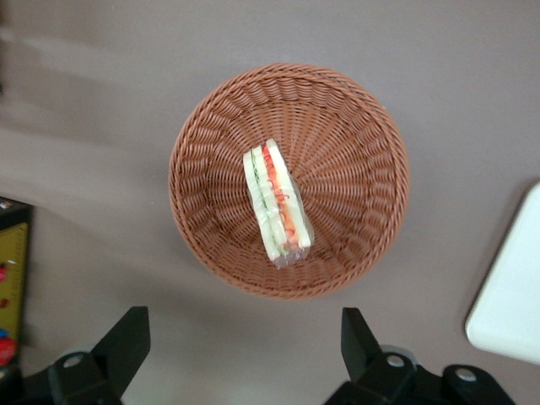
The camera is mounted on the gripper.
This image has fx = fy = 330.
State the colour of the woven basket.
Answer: The woven basket is reddish brown.
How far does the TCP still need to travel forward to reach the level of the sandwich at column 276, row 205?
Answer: 203 mm
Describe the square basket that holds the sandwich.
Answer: The basket is round, not square.
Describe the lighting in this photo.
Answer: The lighting is soft and fairly dim, with faint shadows on the surface.
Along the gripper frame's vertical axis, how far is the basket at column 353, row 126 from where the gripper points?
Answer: 110 mm up
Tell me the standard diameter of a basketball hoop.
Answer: A standard basketball hoop is 18 inches, or about 46 cm, in diameter.
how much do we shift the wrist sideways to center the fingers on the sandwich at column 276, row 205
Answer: 18 mm to the right
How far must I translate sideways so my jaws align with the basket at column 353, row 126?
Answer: 117 mm to the right
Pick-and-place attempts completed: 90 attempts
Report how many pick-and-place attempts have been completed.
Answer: 90 attempts have been completed.
